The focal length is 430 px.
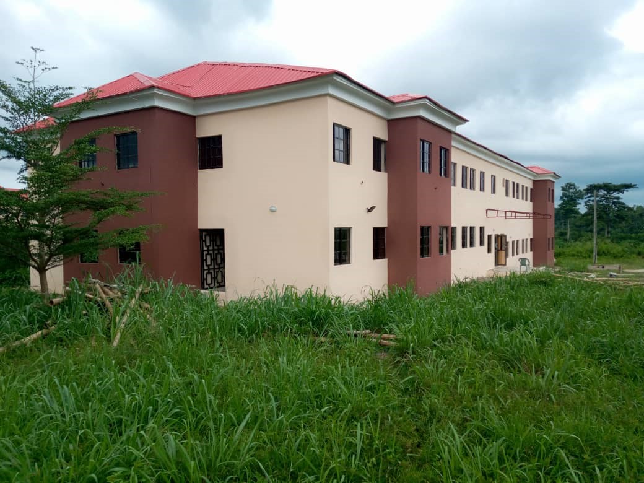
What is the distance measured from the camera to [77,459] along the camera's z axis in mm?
3270

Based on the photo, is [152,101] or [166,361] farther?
[152,101]

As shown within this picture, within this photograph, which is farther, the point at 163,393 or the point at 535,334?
the point at 535,334

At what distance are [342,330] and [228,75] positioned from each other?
1109 centimetres

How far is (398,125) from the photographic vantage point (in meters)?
14.5

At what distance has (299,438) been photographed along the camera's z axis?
365 centimetres

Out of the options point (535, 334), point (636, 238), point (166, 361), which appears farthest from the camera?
point (636, 238)

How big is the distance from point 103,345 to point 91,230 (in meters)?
4.52

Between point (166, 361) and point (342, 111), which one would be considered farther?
point (342, 111)

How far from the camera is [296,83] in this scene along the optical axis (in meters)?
11.7

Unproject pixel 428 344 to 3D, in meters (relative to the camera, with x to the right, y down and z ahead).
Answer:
(1.42, 1.38, 5.82)

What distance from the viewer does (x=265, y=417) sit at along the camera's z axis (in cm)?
390

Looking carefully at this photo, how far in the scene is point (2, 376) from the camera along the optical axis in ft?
15.6

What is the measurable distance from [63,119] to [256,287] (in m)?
6.47

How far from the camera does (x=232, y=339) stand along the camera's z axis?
6.15 m

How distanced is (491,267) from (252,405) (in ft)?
77.2

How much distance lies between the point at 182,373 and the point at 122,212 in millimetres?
4719

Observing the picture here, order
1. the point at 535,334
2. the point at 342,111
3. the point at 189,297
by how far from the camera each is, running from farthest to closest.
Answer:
1. the point at 342,111
2. the point at 189,297
3. the point at 535,334

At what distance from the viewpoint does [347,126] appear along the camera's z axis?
12.5 m

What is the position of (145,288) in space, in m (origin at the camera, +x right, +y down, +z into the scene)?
(-3.07, 0.83, 7.58)

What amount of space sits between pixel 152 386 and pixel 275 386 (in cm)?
118

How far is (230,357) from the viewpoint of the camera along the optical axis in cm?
511

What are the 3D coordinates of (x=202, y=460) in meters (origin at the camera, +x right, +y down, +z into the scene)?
(-0.89, 1.63, 3.24)
